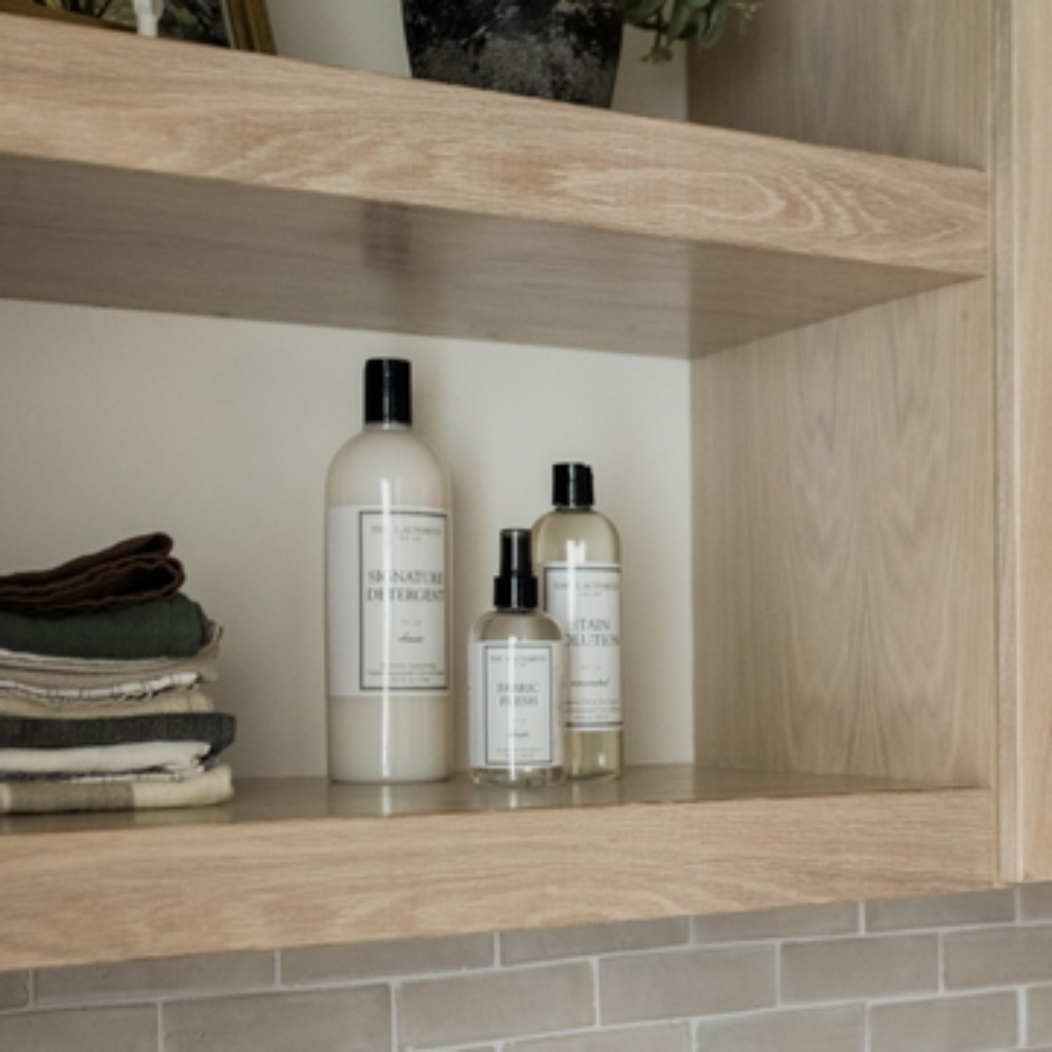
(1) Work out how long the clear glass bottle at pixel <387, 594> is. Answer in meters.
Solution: 0.23 m
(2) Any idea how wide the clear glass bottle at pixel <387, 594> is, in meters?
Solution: 0.06 m
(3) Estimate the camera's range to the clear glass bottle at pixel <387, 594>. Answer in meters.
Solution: 1.42 m
